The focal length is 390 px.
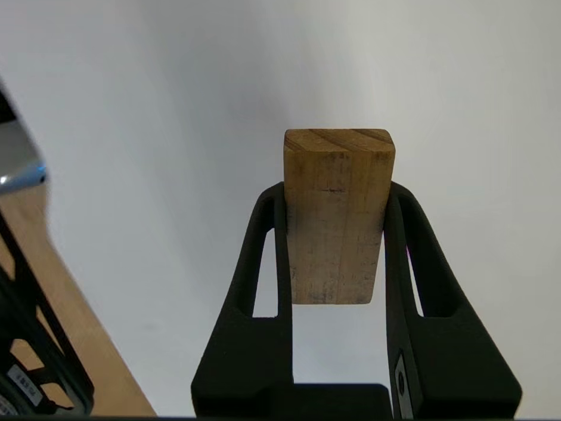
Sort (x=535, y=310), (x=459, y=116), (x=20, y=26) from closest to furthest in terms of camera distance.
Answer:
(x=20, y=26) → (x=459, y=116) → (x=535, y=310)

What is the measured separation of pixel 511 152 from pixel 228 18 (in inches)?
9.25

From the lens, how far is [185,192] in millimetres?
285

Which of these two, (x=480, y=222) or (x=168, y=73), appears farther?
(x=480, y=222)

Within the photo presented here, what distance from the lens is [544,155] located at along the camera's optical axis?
30.0 cm

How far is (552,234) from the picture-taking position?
32.7cm

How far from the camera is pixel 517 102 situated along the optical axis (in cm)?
28.3

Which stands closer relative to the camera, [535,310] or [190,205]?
[190,205]

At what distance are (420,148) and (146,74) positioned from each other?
0.20 m

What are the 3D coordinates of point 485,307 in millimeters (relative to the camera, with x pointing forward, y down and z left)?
(351, 91, -192)

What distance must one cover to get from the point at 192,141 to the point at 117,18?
3.35 inches

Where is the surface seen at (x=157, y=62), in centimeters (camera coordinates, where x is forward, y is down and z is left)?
(24.6, -9.3, 7.8)

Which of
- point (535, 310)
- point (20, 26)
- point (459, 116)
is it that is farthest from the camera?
point (535, 310)

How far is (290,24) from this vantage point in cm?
24.5

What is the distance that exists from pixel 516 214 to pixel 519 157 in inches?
1.97

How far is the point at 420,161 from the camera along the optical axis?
0.963 ft

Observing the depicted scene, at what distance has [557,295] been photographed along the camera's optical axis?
0.35 meters

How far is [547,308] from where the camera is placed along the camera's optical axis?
0.36m

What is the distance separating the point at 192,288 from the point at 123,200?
0.09m

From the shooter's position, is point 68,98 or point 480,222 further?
point 480,222

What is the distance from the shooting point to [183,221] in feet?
0.96

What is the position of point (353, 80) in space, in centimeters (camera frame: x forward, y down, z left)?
(26.4, -9.0, -5.1)

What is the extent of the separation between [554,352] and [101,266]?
0.44m
